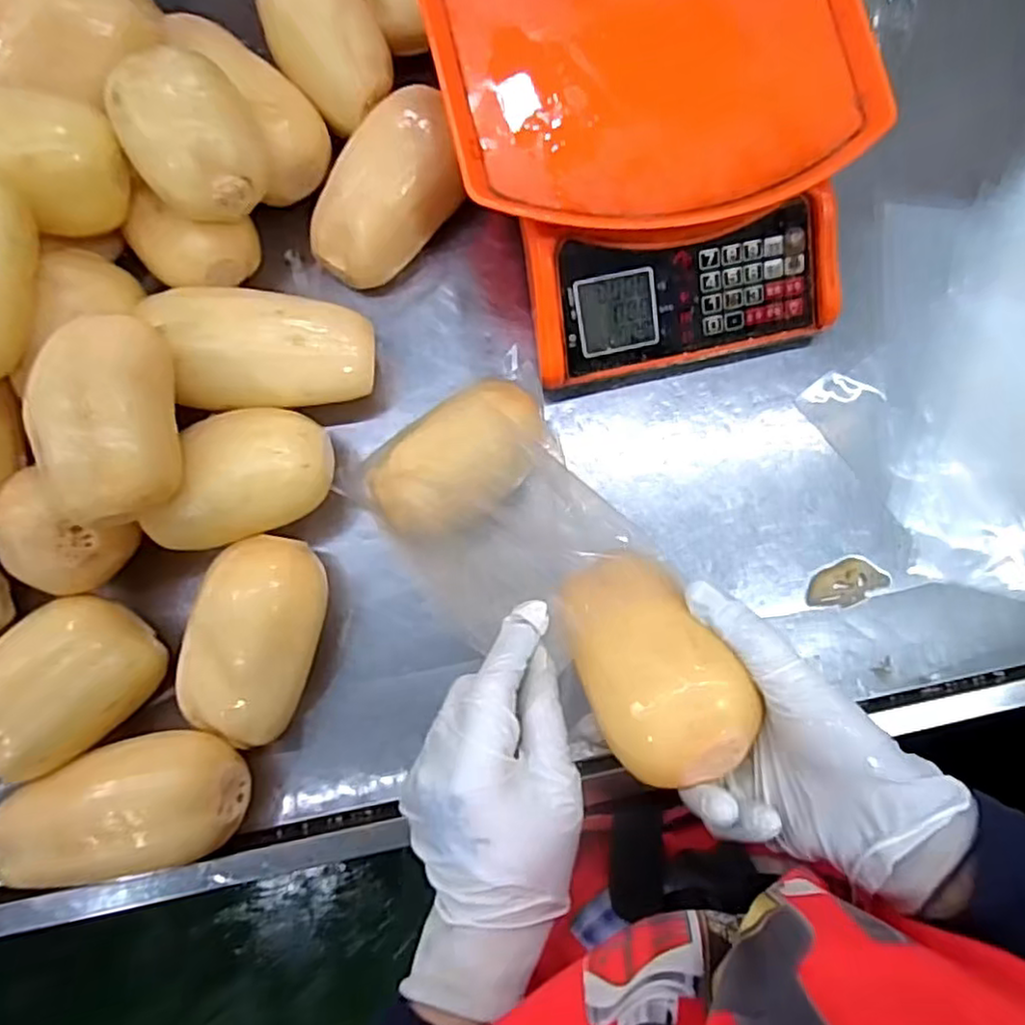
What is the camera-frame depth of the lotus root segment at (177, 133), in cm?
45.0
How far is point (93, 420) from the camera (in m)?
0.378
